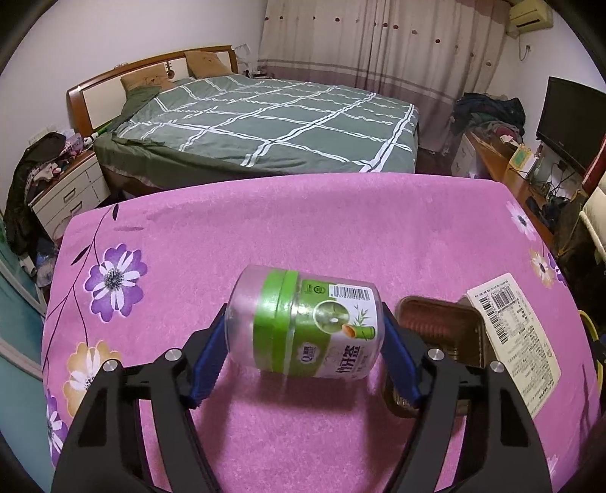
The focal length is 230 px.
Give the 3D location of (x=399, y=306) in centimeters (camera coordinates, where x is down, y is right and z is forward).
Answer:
(3.3, 5.7, 12.4)

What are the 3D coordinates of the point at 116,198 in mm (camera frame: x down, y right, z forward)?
(-365, -1302, 1243)

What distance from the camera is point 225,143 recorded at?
72.0 cm

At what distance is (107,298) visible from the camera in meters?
0.13

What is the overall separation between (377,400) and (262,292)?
0.09 metres

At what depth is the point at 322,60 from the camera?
7.025 ft

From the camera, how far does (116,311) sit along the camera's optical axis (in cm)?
12.6

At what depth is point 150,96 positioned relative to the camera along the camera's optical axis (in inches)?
44.67

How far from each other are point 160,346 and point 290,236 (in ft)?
0.41

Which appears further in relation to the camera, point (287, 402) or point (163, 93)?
point (163, 93)

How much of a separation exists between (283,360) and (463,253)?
19.5 cm

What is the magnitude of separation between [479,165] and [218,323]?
165.1 centimetres

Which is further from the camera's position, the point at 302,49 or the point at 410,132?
the point at 302,49

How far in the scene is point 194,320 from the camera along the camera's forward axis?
0.13 m

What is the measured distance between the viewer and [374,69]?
1.99 metres

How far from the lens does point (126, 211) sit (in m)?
0.17

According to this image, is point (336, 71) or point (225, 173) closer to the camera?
point (225, 173)

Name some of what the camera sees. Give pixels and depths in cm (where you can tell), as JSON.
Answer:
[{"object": "brown tray", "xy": [439, 325], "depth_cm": 13.0}, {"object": "pink bench", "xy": [303, 227], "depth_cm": 18.4}, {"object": "box", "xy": [511, 341]}, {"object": "jar", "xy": [303, 322], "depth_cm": 9.0}]
